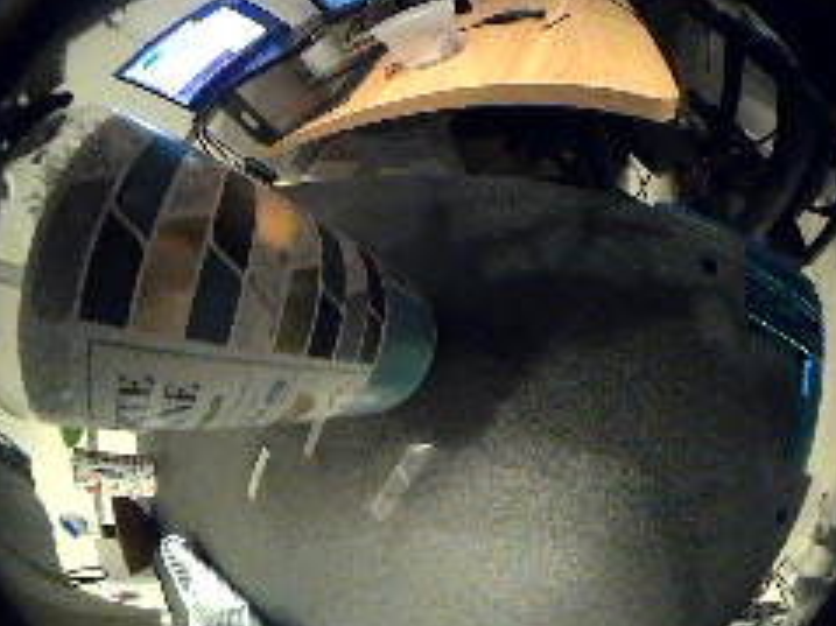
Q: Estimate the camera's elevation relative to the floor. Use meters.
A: It's 0.118 meters up.
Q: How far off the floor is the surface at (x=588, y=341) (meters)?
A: Its height is 0.000 meters.
